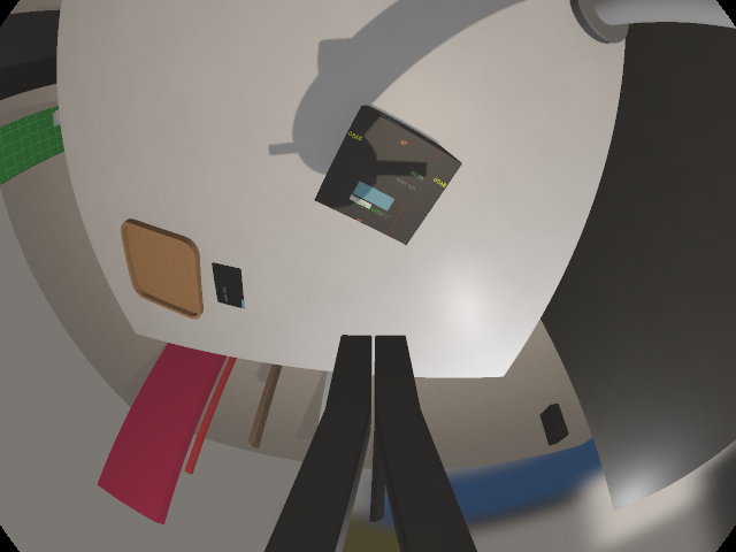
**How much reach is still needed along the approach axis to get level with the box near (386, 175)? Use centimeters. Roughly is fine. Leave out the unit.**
17

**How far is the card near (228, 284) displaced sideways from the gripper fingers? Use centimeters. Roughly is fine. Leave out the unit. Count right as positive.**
-23

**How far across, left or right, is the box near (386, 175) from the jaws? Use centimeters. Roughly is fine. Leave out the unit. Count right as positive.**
1

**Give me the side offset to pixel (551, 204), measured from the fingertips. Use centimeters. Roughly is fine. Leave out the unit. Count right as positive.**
24

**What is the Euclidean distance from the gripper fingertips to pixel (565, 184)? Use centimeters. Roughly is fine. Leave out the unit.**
36

